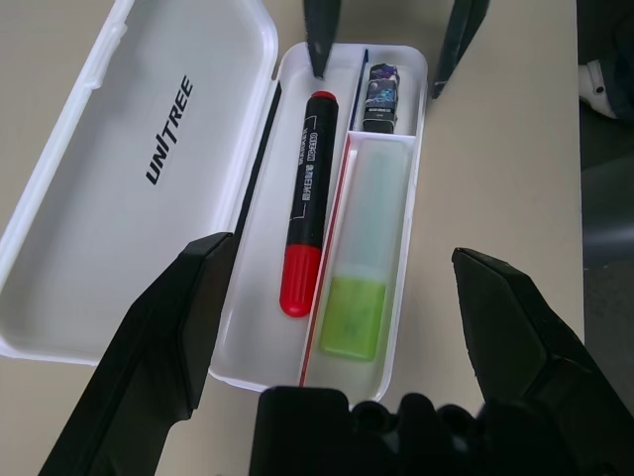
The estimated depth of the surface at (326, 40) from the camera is 0.197 m.
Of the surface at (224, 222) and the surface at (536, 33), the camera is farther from the surface at (536, 33).
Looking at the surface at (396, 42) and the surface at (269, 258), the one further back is the surface at (396, 42).
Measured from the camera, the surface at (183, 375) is 0.084 m away.
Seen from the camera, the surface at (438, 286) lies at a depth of 0.182 m.
